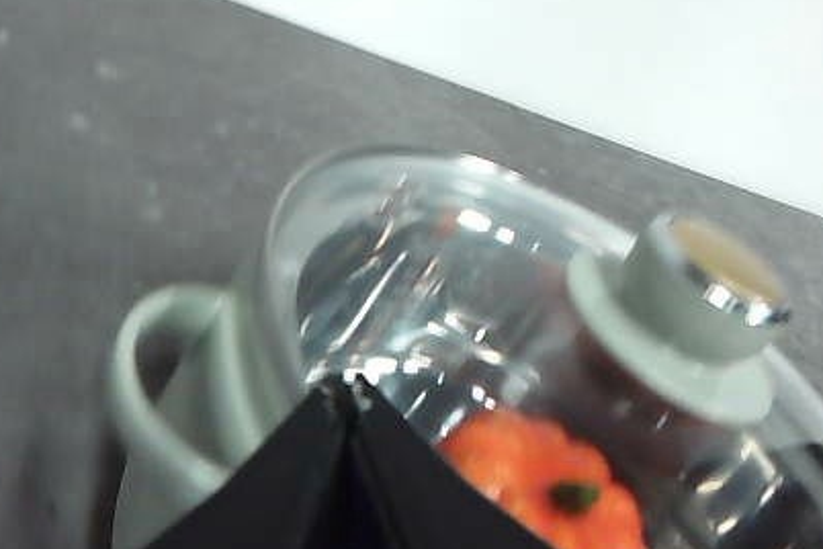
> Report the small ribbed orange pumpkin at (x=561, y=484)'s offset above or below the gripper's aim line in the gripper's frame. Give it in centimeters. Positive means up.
-11.2
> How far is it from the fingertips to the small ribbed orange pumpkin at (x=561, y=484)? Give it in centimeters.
18.8
